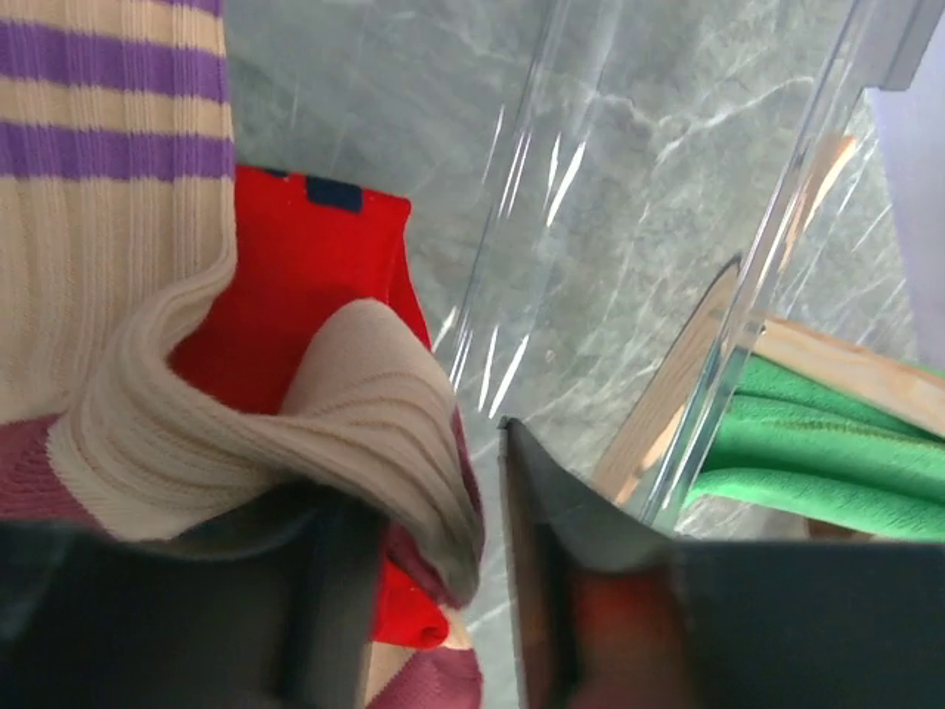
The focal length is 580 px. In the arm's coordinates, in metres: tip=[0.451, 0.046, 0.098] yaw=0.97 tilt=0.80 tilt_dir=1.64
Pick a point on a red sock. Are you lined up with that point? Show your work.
Red sock: pixel (310, 281)
Where the gripper would land if lowered straight down: (313, 332)
Gap right in the image ≈ -0.011 m
Gap up in the image ≈ 0.029 m
Image right, in the arm's axes = (cos(yaw), sin(yaw)) = (cos(0.97), sin(0.97)) = (0.565, 0.825)
Image up, in the arm's axes = (-sin(yaw), cos(yaw)) = (-0.825, 0.565)
Move = gap right × image right + gap up × image up = -0.011 × (0.565, 0.825) + 0.029 × (-0.825, 0.565) = (-0.030, 0.007) m
Target = tip + move = (0.451, 0.046) + (-0.030, 0.007) = (0.421, 0.053) m
Length of the move = √((-0.030)² + 0.007²) = 0.031 m
Lined up (within 0.02 m)? 0.031 ≥ 0.02, so no
